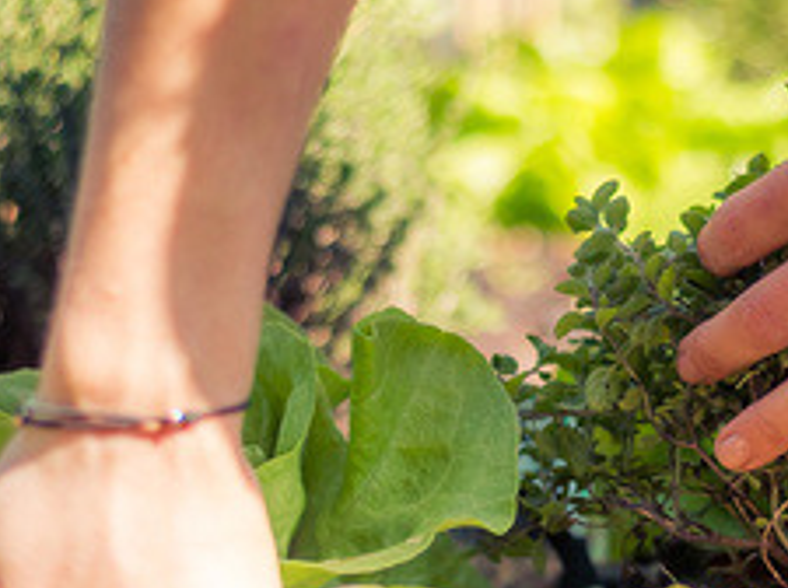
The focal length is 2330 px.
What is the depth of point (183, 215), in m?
0.613
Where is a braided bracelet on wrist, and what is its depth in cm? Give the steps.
Pixel: (117, 421)
Opposite edges: (15, 418), (246, 407)
Span in the image = sqrt((246 - 15)^2 + (418 - 407)^2) = 231 px
Actual span ≈ 6.0 cm
Depth = focal length * actual span / span in the image = 2330 * 6.0 / 231 = 60.5 cm
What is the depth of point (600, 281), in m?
0.730
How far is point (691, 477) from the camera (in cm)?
74.6
